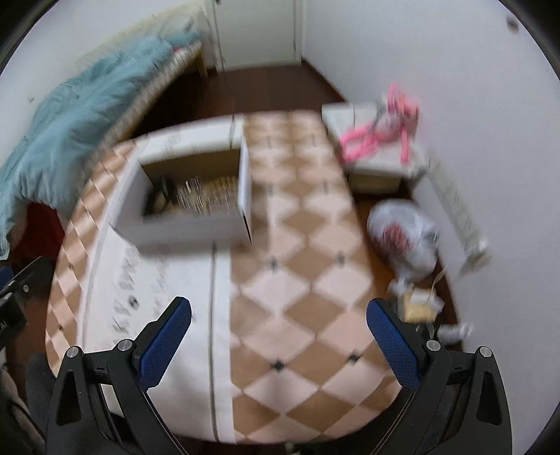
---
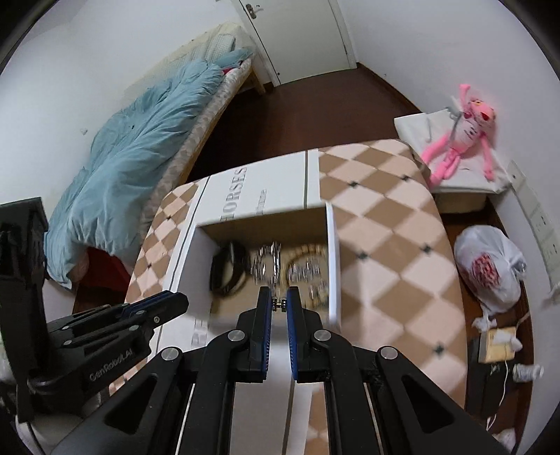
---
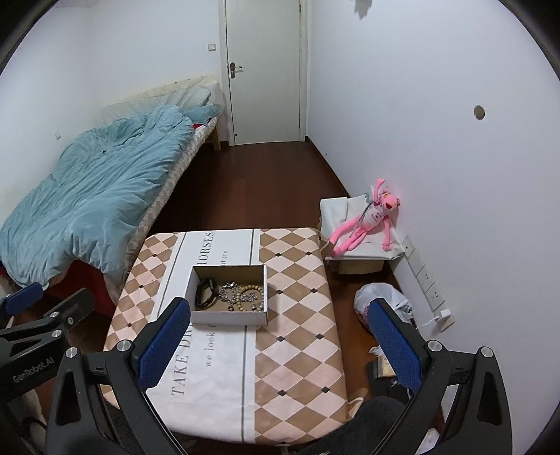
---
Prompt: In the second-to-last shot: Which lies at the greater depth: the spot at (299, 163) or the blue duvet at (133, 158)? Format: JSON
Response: {"value": "blue duvet at (133, 158)"}

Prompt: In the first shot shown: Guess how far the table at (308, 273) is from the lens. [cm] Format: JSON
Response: {"value_cm": 25.4}

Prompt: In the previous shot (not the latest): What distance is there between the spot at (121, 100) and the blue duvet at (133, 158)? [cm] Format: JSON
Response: {"value_cm": 232.3}

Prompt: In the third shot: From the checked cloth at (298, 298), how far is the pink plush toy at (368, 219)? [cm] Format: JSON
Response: {"value_cm": 64.2}

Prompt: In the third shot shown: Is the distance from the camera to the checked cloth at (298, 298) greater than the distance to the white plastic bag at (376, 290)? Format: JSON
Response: {"value": false}

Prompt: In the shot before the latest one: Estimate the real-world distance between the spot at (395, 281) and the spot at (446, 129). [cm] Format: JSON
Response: {"value_cm": 78.0}

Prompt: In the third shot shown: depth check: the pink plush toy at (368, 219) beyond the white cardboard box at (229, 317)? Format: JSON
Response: {"value": true}

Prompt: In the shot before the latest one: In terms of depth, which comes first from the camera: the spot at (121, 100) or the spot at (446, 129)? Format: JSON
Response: {"value": "spot at (446, 129)"}

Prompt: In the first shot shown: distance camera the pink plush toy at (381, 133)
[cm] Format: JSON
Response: {"value_cm": 69.9}

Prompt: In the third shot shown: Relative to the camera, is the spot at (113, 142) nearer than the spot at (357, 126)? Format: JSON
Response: {"value": false}

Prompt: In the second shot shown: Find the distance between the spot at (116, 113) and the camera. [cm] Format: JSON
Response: {"value_cm": 143.8}

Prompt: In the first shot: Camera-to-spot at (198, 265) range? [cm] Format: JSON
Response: {"value_cm": 26.2}

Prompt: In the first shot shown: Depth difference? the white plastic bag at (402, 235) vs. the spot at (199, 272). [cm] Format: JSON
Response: {"value_cm": 30.3}

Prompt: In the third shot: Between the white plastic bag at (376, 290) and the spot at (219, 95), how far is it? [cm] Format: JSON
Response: {"value_cm": 225.6}

